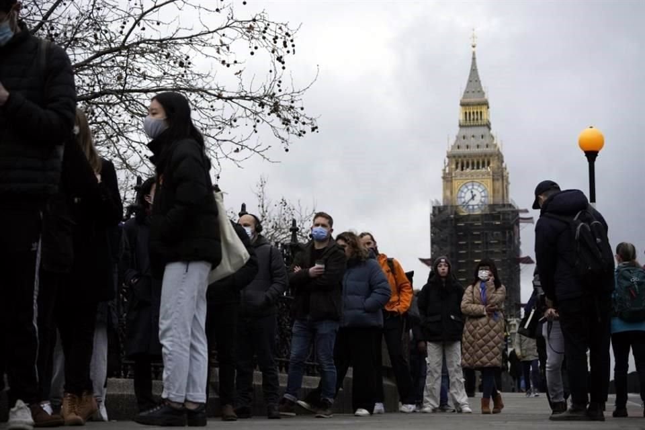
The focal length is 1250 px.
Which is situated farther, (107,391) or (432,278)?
(432,278)

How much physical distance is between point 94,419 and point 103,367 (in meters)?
0.37

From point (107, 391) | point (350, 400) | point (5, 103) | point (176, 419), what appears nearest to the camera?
point (5, 103)

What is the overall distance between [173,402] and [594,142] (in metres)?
11.3

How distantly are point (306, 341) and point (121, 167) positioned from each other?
6.31 metres

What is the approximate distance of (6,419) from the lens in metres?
8.25

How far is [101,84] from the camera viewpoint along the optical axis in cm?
1670

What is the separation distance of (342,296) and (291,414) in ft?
4.24

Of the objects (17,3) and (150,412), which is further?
(150,412)

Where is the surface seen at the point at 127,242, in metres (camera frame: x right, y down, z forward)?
(-1.50, 0.21, 9.60)

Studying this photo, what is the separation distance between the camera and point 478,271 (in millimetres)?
14797

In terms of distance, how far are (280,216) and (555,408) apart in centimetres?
4273

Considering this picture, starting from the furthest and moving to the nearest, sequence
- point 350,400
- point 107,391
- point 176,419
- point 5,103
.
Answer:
point 350,400 > point 107,391 > point 176,419 > point 5,103

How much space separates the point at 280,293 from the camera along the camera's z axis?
11.5 m

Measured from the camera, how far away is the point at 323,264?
11.8 meters

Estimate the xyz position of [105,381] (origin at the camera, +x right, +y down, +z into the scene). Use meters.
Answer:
(-1.54, 1.18, 8.84)

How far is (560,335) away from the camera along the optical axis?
37.2ft

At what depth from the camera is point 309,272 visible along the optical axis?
11781 millimetres

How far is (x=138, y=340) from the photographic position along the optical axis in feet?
29.6

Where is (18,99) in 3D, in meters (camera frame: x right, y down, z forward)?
(-1.50, -0.57, 6.18)

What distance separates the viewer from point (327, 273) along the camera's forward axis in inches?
464

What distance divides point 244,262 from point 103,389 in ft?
5.16

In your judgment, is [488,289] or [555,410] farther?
[488,289]
